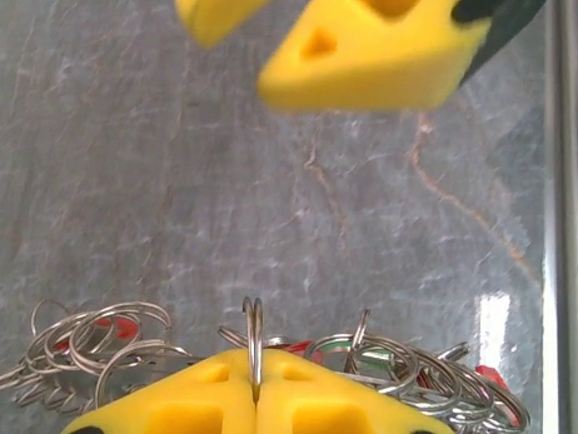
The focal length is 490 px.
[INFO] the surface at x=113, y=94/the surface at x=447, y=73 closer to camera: surface at x=447, y=73
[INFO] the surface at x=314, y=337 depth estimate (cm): 26
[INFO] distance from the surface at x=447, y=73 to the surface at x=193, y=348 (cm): 21
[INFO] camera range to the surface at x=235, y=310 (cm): 26
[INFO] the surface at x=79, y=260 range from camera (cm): 27
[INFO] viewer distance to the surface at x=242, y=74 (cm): 34
